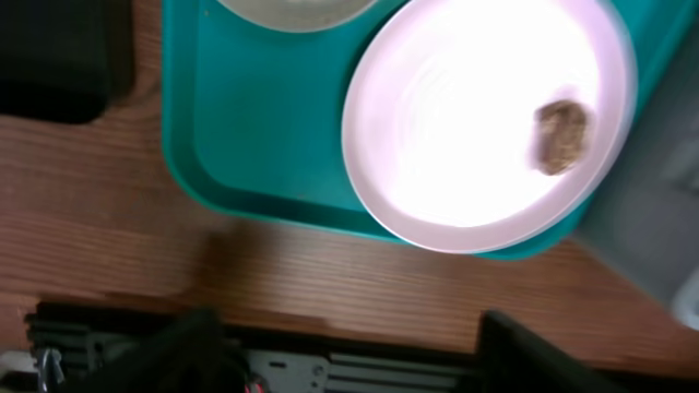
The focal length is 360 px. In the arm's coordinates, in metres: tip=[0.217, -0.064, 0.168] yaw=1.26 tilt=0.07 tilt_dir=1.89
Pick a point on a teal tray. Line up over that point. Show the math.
Teal tray: at (256, 81)
Spot straight below the gripper: (335, 147)
Error right in the image ≈ -0.051 m
Error up in the image ≈ 0.045 m
Image right, in the arm's axes = (cos(yaw), sin(yaw)) = (cos(1.26), sin(1.26)) = (0.306, 0.952)
Image up, in the arm's axes = (-sin(yaw), cos(yaw)) = (-0.952, 0.306)
Move = error right × image right + error up × image up = -0.051 × (0.306, 0.952) + 0.045 × (-0.952, 0.306) = (-0.058, -0.035) m
Goal = tip + move = (0.217, -0.064) + (-0.058, -0.035) = (0.159, -0.099) m
Distance to move = √((-0.058)² + (-0.035)²) = 0.068 m
Already lined up (within 0.02 m)? 0.068 ≥ 0.02, so no
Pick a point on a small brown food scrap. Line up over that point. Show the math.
Small brown food scrap: at (561, 116)
Spot straight below the gripper: (335, 147)
Error right in the image ≈ 0.153 m
Error up in the image ≈ 0.025 m
Image right, in the arm's axes = (cos(yaw), sin(yaw)) = (cos(1.26), sin(1.26)) = (0.306, 0.952)
Image up, in the arm's axes = (-sin(yaw), cos(yaw)) = (-0.952, 0.306)
Move = error right × image right + error up × image up = 0.153 × (0.306, 0.952) + 0.025 × (-0.952, 0.306) = (0.023, 0.153) m
Goal = tip + move = (0.217, -0.064) + (0.023, 0.153) = (0.240, 0.089) m
Distance to move = √(0.023² + 0.153²) = 0.155 m
Already lined up (within 0.02 m)? 0.155 ≥ 0.02, so no
